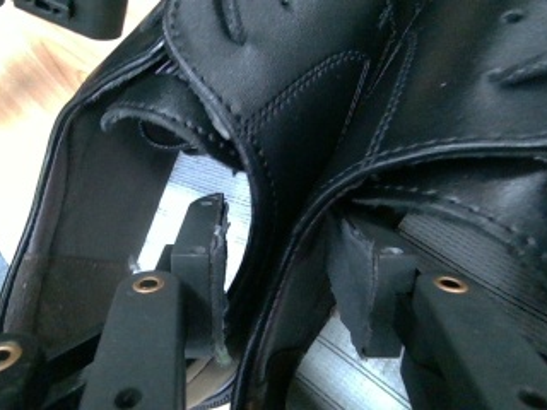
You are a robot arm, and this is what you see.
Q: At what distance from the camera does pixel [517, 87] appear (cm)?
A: 7.9 cm from the camera.
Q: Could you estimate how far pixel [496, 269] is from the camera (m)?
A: I'd estimate 0.132 m.
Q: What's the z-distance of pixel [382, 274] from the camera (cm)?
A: It's roughly 7.5 cm from the lens.
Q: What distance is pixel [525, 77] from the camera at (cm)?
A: The camera is 8.0 cm from pixel [525, 77].
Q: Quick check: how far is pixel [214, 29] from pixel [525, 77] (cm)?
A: Close to 6.9 cm.
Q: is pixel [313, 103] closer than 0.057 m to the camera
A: No.
